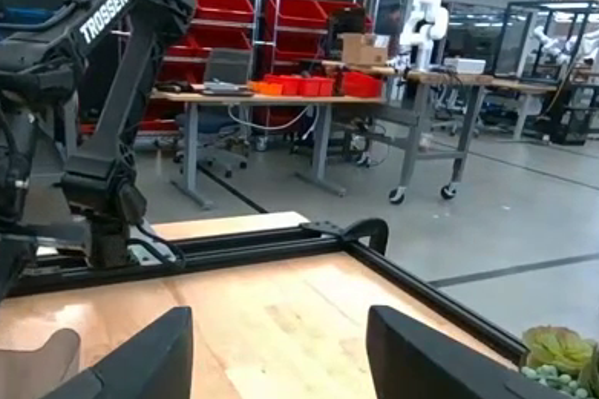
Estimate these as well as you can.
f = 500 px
Q: The plant @ column 559, row 350: offset from the fingertips, in the hand frame?
A: Head 26.5 cm right, 17.5 cm down and 25.7 cm forward.
